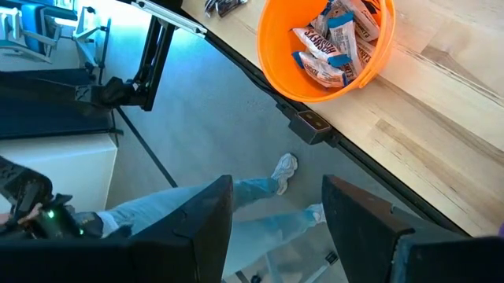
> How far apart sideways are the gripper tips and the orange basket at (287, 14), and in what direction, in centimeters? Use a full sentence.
To be in line with the orange basket at (287, 14), the fingertips should slide 2.8cm right.
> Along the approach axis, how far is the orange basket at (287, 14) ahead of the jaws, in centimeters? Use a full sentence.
Moving straight along its axis, the tool tip reaches the level of the orange basket at (287, 14) after 26.4cm.
